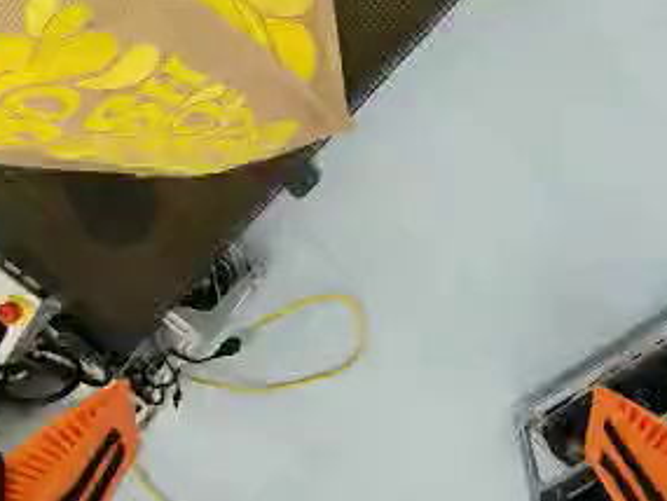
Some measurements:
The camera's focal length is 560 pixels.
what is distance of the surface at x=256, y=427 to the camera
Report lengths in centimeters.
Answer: 132.1 centimeters
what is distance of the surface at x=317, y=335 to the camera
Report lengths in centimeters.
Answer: 122.7 centimeters
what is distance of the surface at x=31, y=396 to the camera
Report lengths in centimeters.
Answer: 79.2 centimeters
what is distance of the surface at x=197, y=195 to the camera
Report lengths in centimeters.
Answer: 53.5 centimeters
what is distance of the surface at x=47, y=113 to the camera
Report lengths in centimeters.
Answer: 28.8 centimeters
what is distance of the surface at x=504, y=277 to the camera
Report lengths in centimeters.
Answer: 111.9 centimeters
